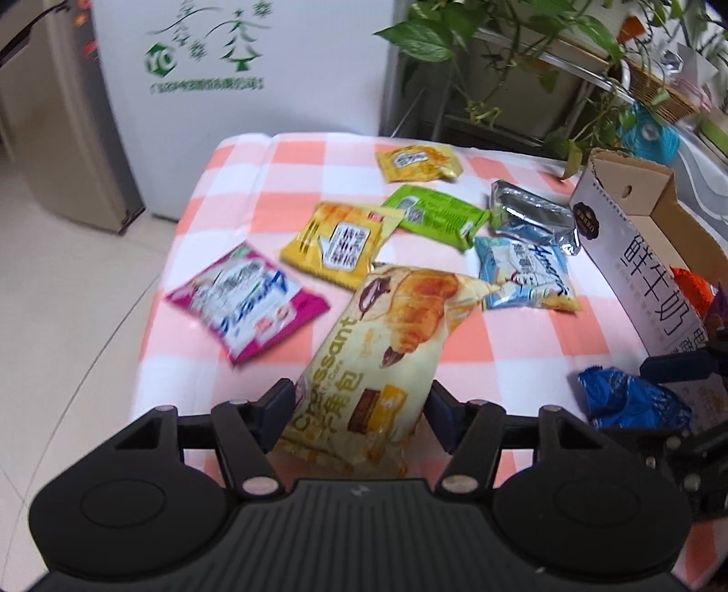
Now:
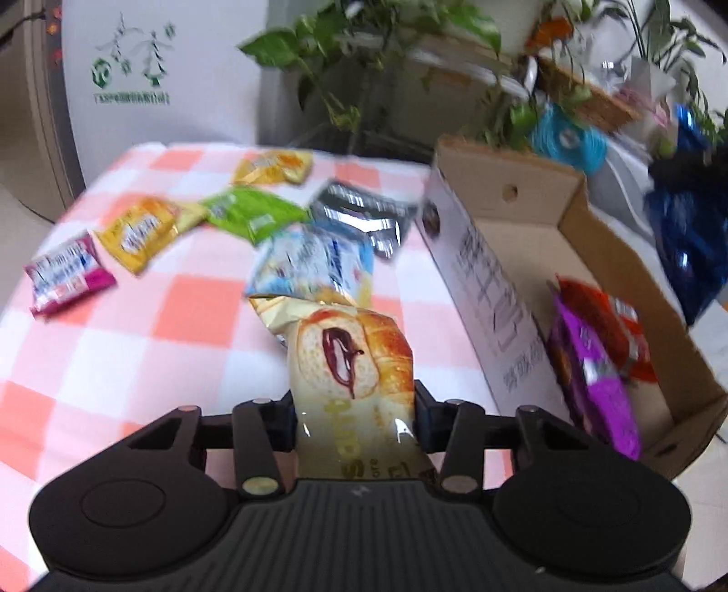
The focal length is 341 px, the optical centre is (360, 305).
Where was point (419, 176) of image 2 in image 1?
[535, 168]
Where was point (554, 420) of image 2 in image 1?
on the gripper
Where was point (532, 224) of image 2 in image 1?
[635, 215]
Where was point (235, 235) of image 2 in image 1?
[435, 241]
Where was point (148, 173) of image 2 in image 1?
[276, 169]
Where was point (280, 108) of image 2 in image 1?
[394, 96]
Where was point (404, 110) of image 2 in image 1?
[483, 94]
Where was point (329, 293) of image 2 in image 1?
[556, 298]
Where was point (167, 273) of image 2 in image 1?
hidden
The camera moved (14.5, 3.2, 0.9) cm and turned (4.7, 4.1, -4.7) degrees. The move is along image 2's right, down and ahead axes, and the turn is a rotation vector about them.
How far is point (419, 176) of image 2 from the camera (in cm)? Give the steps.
Same point in image 1: (535, 168)
Lens distortion: too large to triangulate
Depth ≈ 41.4 cm
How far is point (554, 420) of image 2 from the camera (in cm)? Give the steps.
Same point in image 1: it moves with the camera, so can't triangulate
Depth ≈ 8.2 cm
